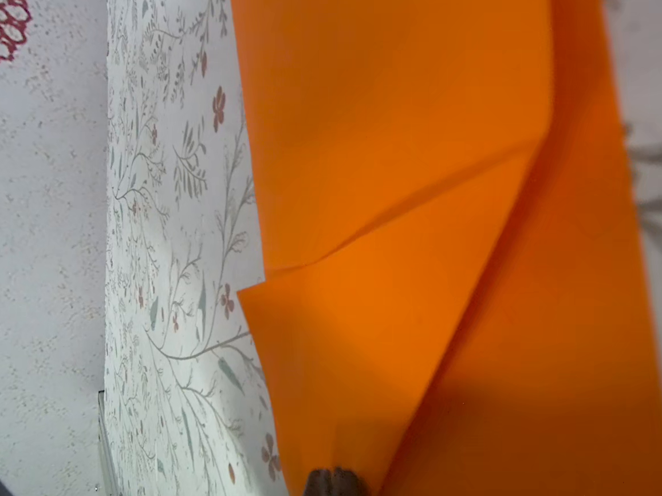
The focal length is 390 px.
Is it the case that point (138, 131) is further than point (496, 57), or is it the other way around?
point (138, 131)

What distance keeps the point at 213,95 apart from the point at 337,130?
0.344ft

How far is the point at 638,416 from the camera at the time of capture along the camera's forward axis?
0.048 metres

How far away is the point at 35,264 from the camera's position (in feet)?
1.732

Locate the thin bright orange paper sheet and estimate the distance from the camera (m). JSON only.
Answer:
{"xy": [383, 118], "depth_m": 0.085}

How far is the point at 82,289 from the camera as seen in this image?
0.565 meters

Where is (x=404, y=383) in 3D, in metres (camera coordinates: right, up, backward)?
(0.015, -0.027, -0.078)

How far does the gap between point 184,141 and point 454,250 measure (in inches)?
7.44

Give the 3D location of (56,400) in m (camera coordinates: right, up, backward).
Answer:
(-0.415, -0.217, -0.571)

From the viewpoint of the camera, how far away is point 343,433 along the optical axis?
0.307 feet

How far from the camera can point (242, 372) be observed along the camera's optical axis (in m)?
0.151

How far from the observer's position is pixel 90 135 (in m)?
0.538

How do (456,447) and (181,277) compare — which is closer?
(456,447)

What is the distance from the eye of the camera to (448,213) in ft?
0.232

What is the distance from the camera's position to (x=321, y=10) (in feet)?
0.344

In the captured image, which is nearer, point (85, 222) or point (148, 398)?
point (148, 398)

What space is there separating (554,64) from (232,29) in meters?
0.138

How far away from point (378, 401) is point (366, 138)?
5.6cm
